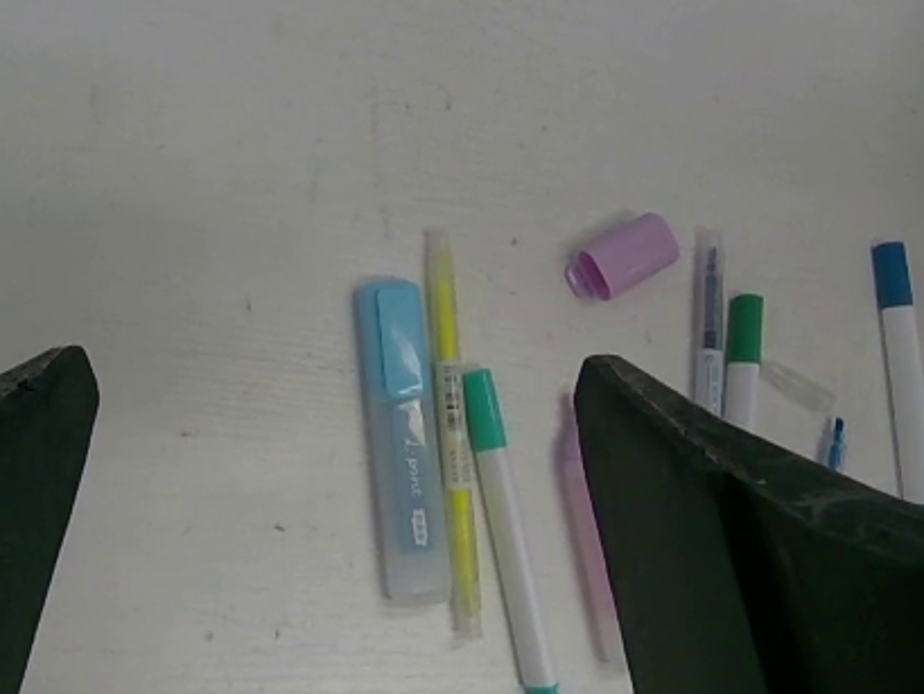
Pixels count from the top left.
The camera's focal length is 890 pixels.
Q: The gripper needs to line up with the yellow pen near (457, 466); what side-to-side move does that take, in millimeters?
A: right by 40 millimeters
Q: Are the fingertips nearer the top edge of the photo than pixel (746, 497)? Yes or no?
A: yes
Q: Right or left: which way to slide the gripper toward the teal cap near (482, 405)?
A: right
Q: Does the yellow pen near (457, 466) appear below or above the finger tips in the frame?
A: below
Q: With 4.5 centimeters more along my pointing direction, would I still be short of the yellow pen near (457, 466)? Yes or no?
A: yes
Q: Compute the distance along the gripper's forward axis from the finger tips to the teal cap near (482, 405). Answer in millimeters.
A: 94 millimeters
